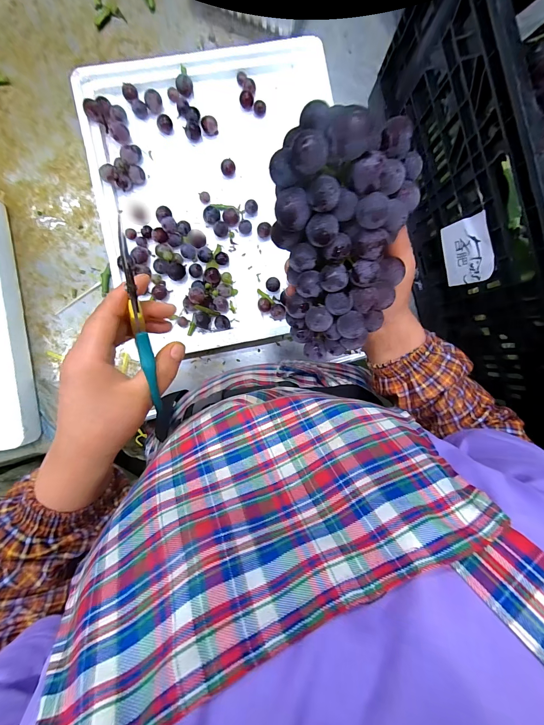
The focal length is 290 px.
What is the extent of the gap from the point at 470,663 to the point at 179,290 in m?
0.475

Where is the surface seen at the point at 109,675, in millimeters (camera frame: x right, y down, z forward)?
(-79, 152, 141)

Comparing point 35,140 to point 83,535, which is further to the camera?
point 35,140

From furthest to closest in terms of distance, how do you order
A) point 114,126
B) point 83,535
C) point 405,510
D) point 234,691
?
point 114,126 → point 83,535 → point 405,510 → point 234,691

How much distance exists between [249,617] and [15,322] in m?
0.526

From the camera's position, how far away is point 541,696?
0.114m

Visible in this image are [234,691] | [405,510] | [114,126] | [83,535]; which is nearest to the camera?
[234,691]

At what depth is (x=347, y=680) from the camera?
12.3 centimetres

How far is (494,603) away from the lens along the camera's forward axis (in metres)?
0.139

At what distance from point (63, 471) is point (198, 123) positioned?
0.505m

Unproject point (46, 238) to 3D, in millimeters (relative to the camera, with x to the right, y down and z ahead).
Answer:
(-364, -200, 468)

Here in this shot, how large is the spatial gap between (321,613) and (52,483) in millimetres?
209

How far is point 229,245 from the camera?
462 mm

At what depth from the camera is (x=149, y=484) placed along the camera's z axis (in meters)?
0.215

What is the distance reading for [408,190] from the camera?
209mm

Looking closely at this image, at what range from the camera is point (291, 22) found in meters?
0.463

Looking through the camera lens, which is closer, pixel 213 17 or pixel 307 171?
pixel 307 171

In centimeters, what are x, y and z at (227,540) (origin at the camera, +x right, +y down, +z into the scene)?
(-2.6, 10.6, 17.3)

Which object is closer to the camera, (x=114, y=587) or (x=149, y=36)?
(x=114, y=587)

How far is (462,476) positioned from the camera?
19.0 centimetres

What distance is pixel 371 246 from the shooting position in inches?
8.03

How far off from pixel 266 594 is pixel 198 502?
0.069 m

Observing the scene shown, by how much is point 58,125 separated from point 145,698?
2.247ft
